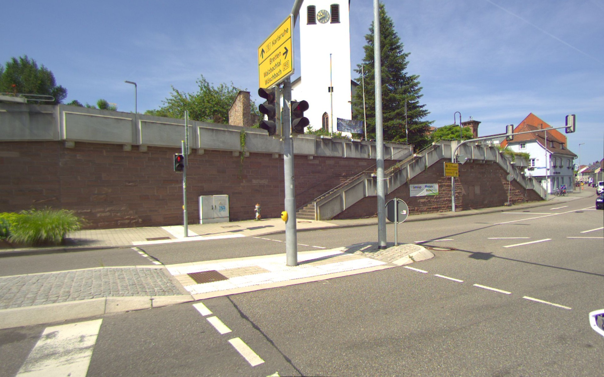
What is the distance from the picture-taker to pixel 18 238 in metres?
8.51

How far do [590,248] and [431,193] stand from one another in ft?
48.5

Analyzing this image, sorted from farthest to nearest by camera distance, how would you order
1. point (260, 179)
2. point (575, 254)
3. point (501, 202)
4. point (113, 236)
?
point (501, 202), point (260, 179), point (113, 236), point (575, 254)

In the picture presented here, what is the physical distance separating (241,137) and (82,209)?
7596 millimetres

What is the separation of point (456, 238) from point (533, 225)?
245 inches

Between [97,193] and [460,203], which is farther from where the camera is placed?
[460,203]

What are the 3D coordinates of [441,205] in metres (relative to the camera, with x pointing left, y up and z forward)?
(-10.52, -1.08, 23.71)

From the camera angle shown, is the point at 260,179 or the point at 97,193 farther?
the point at 260,179

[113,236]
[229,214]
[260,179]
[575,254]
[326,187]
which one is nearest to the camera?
[575,254]

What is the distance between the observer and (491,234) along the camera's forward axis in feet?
34.2

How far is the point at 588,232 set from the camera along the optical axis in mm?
11287

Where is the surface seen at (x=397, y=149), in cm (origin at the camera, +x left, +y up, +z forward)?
(-743, 316, 2465)

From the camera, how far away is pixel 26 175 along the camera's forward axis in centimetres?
1107

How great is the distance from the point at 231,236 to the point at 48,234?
5.19m

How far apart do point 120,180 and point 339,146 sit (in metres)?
13.1

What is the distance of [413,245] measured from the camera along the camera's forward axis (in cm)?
739

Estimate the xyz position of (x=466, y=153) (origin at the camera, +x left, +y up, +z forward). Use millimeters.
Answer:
(-13064, 2880, 24864)

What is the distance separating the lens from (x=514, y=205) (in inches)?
1082

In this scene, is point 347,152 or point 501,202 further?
point 501,202

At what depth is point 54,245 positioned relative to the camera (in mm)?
8583

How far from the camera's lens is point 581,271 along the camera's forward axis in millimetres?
5828

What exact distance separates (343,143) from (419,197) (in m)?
6.61

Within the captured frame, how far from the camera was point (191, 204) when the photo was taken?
14.9m
